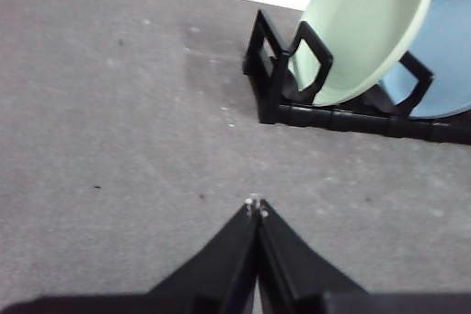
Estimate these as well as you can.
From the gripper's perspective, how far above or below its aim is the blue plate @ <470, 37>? 0.002 meters up
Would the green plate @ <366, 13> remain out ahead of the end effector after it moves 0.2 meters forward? yes
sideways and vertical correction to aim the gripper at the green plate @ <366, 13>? 0.122 meters to the right, 0.030 meters up
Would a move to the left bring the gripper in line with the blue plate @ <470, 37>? no
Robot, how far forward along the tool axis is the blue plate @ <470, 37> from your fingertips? 0.374 meters
